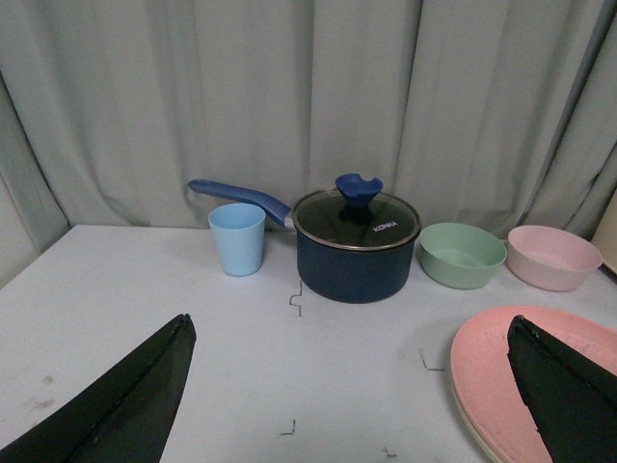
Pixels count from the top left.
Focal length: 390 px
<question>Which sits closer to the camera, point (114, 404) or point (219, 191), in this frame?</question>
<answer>Point (114, 404).</answer>
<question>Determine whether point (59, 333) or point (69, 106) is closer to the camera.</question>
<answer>Point (59, 333).</answer>
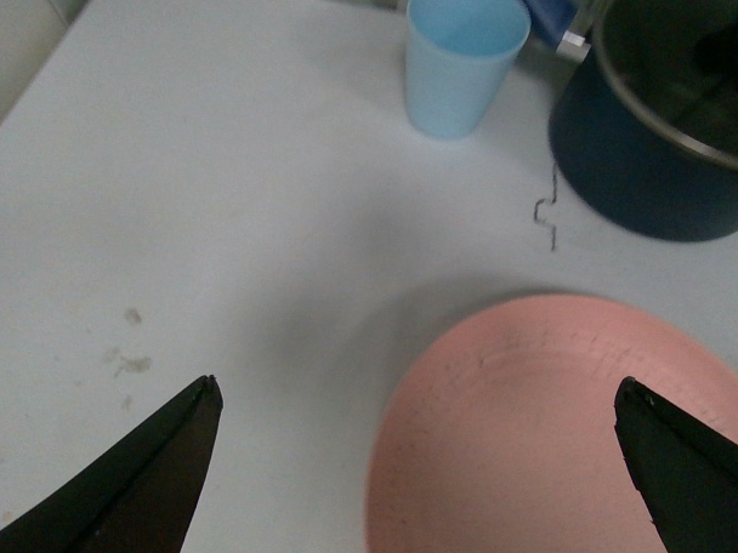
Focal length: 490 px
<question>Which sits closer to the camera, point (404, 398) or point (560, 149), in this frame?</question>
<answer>Point (404, 398).</answer>
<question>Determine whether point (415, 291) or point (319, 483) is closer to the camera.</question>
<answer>Point (319, 483).</answer>
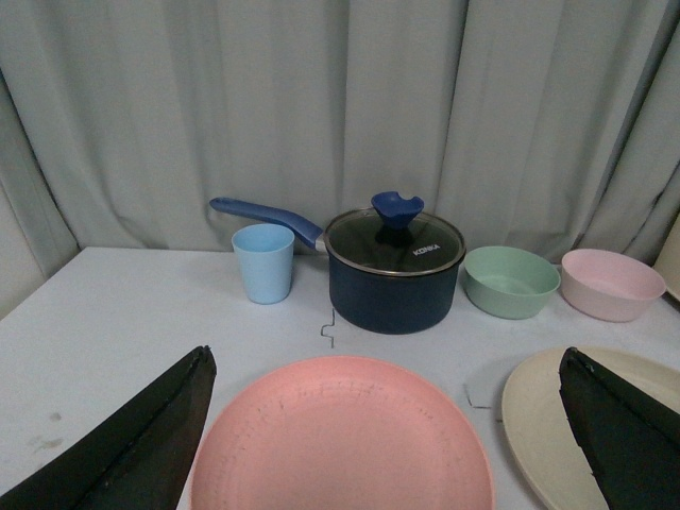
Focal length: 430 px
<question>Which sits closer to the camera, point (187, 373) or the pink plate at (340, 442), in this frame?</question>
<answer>Point (187, 373).</answer>
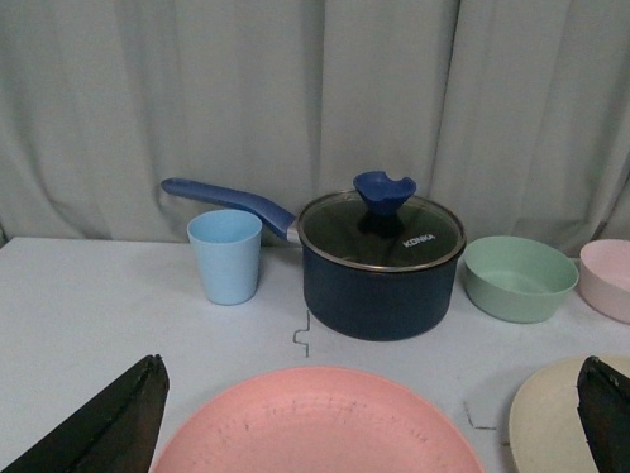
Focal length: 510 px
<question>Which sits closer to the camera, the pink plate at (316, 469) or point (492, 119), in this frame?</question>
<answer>The pink plate at (316, 469).</answer>
